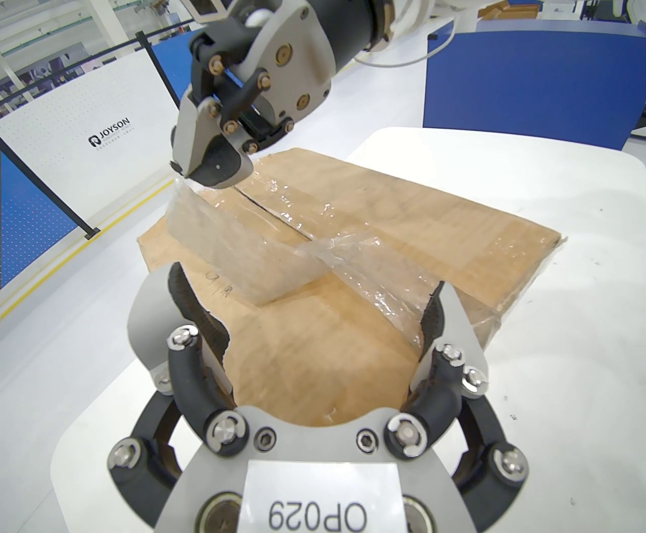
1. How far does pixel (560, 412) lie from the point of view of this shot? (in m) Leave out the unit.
0.210
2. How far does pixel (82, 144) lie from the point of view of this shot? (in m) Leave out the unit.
1.846
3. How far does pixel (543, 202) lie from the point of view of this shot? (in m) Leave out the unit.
0.383
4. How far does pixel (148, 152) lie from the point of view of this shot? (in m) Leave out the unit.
2.295
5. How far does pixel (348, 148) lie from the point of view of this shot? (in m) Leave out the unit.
2.042
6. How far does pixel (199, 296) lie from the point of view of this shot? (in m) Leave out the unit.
0.187
